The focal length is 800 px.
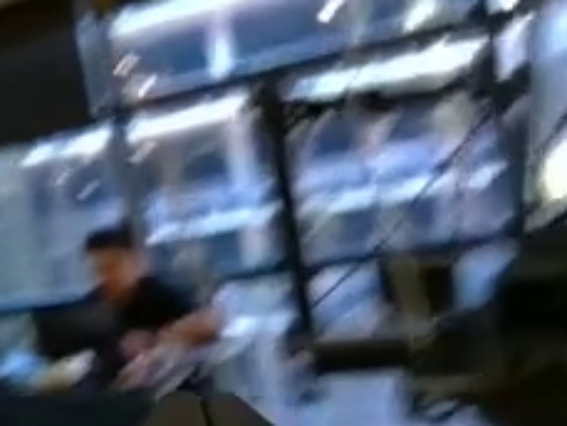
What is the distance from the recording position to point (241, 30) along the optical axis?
313.1 centimetres

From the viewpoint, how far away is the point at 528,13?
2934 mm

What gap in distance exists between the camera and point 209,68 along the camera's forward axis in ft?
10.373

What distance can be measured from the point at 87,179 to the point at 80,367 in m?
1.090

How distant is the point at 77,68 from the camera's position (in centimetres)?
324.6

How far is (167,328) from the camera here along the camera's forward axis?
8.227 ft

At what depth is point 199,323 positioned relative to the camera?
257.4 cm

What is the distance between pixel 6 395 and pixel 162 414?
47.8 centimetres

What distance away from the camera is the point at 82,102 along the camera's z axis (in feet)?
10.682

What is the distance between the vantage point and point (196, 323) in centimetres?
257.2

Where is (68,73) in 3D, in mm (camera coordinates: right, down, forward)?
(-885, -578, 3258)

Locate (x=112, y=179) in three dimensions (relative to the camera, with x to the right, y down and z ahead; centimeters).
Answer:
(-70.2, -13.9, 325.6)

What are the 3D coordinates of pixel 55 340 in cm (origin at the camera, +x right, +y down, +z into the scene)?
(-75.0, 41.9, 255.2)

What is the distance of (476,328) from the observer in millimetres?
609
